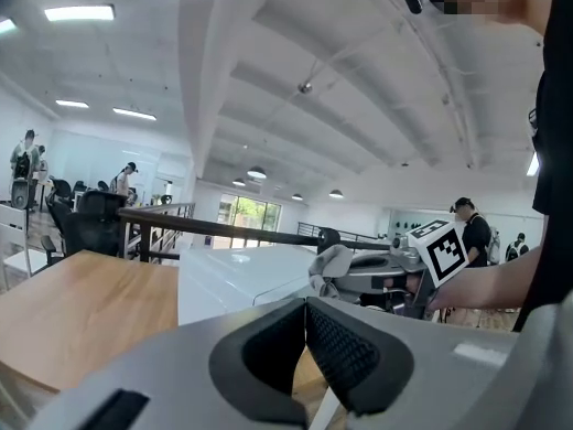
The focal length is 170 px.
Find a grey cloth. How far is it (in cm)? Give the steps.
Pixel: (333, 264)
Opposite edges: (311, 263), (344, 275)
Apparent span = sqrt((344 - 311)^2 + (275 - 263)^2) = 35 px
Physical span: about 4.7 cm
Distance from the camera = focal length * physical span / apparent span = 170 * 4.7 / 35 = 22.8 cm
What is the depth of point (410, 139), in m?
3.531
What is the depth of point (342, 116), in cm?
370.6
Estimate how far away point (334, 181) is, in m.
6.463
